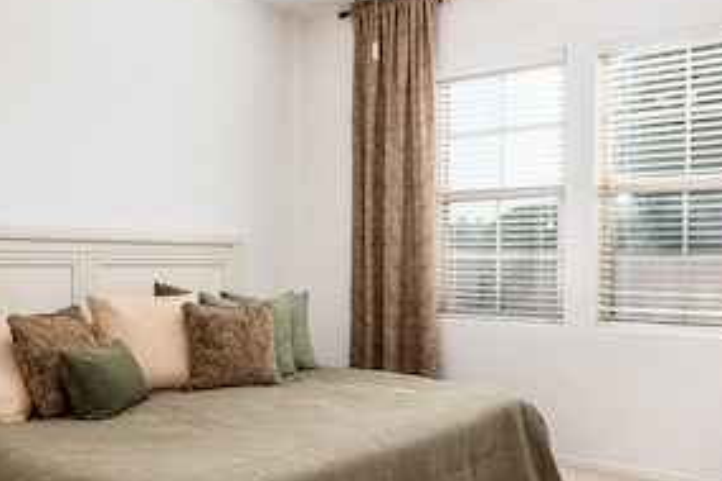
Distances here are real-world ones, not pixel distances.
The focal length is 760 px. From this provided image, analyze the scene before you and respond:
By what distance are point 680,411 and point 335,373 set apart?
1.75 meters

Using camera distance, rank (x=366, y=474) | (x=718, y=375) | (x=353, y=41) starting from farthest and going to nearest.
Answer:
(x=353, y=41), (x=718, y=375), (x=366, y=474)

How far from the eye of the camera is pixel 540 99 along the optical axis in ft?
13.9

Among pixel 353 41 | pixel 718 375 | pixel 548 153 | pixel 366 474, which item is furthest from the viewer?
pixel 353 41

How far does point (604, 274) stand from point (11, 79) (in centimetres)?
302

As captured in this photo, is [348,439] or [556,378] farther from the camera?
[556,378]

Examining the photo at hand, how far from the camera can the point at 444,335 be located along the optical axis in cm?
446

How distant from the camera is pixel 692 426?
3.51 meters

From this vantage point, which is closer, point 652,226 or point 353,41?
point 652,226

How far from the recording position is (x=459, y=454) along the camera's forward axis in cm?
285

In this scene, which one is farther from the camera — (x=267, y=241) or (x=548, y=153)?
(x=267, y=241)

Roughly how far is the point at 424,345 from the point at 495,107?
1.42m

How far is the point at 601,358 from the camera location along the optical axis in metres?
3.83

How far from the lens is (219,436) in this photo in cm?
254

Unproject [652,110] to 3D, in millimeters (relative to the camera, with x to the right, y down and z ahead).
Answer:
(1482, -648, 3817)

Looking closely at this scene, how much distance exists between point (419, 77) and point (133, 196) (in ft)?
5.66

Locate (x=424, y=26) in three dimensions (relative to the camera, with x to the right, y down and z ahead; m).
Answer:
(0.39, -1.21, 4.55)

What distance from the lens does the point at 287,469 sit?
87.1 inches

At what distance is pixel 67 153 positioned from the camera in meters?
4.01

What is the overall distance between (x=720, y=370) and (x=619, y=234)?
872 mm

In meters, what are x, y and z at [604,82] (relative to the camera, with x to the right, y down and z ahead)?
(1.28, -0.81, 3.99)

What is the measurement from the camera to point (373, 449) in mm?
2503

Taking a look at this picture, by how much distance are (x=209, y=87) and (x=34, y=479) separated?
2998 mm
